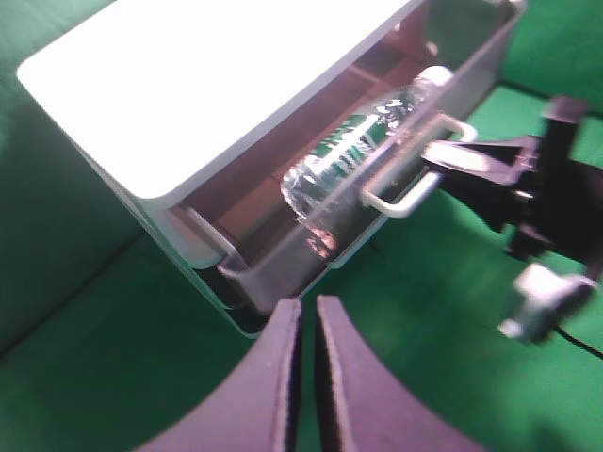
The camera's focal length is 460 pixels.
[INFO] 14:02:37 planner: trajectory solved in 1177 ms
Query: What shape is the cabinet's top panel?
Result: It looks like a rectangle with rounded corners.
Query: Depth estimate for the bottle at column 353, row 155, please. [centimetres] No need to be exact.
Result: 38 centimetres
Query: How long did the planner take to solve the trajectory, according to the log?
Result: 1177 ms
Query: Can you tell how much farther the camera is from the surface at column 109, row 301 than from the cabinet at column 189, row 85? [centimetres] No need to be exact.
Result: 24 centimetres
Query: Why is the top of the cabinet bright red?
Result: The top of the cabinet is white, not red.
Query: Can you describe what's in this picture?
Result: A small white-topped cabinet with an open drawer holding a plastic bottle sits on a green surface, with dark robot or gripper parts nearby.
